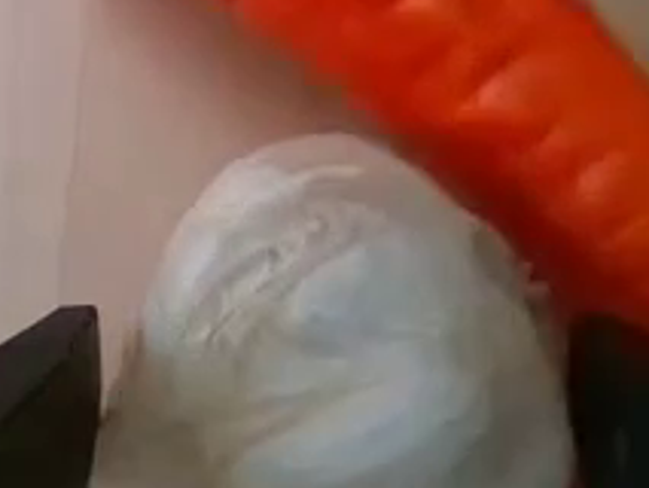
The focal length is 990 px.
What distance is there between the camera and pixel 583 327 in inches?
4.16

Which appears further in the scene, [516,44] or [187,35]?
[187,35]

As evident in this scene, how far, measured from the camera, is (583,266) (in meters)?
0.113

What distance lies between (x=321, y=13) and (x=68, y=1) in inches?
1.61

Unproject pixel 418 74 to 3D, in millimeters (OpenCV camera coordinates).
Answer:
(10, -19, 108)

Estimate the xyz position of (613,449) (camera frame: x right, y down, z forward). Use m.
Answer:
(0.027, 0.019, 0.098)

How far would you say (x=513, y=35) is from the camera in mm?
107

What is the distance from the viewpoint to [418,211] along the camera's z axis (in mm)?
95

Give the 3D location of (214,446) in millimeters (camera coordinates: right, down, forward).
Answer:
(-10, 19, 92)

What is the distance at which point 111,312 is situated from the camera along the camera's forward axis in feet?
0.395

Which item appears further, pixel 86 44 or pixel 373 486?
pixel 86 44

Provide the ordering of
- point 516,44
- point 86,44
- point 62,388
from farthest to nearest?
point 86,44, point 516,44, point 62,388

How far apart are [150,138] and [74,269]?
0.020m

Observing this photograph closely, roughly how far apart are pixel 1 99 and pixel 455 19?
59 mm

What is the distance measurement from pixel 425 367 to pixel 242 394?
0.017 meters

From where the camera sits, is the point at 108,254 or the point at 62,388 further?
the point at 108,254

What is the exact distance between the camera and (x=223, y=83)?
13.0 cm

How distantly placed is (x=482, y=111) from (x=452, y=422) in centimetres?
3.6

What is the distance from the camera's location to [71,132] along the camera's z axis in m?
0.125

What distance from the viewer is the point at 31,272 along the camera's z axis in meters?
0.120

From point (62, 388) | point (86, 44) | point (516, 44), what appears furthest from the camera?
point (86, 44)

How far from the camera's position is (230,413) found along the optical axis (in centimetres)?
9.2

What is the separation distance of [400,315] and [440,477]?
0.015 metres
